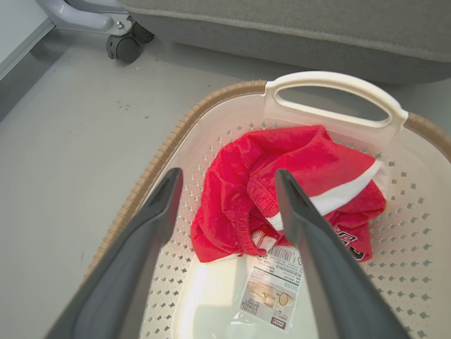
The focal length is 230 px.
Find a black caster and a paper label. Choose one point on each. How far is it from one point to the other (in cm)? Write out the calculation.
Black caster: at (125, 47), depth ≈ 45.8 cm
Paper label: at (272, 294), depth ≈ 26.0 cm
Difference across the image ≈ 45.7 cm
Depth difference = 45.8 - 26.0 = 19.8 cm
Total distance = sqrt(difference across the image^2 + depth difference^2) = sqrt(45.7^2 + 19.8^2) = 49.8 cm
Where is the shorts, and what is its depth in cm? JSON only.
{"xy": [299, 157], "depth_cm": 21.1}
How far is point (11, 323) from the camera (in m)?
0.287
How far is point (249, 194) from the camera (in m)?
0.228
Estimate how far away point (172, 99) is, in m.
0.420
